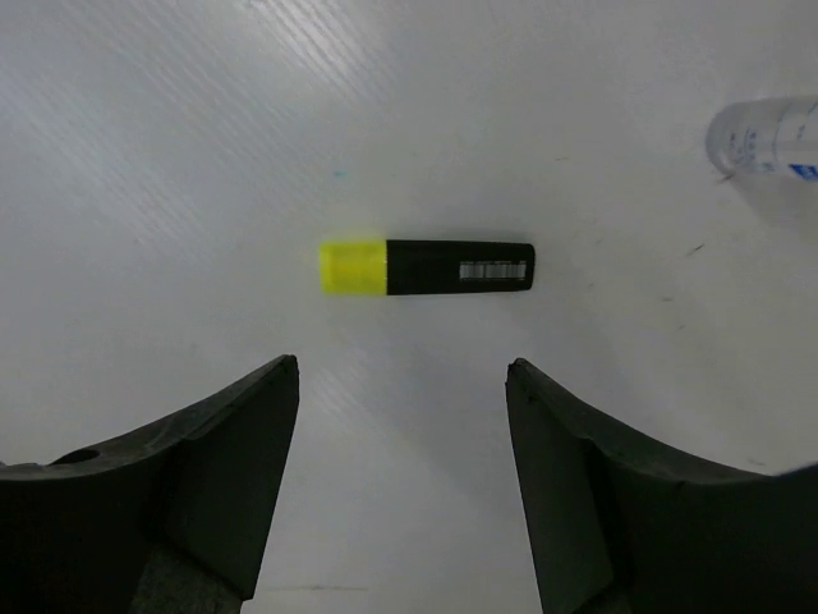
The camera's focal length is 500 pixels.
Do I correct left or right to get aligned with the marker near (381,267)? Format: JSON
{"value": "left"}
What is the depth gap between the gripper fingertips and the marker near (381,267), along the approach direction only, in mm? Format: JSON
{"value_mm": 85}
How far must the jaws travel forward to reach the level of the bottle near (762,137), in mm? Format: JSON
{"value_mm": 102}
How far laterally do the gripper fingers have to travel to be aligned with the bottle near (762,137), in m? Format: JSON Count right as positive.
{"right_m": 0.145}
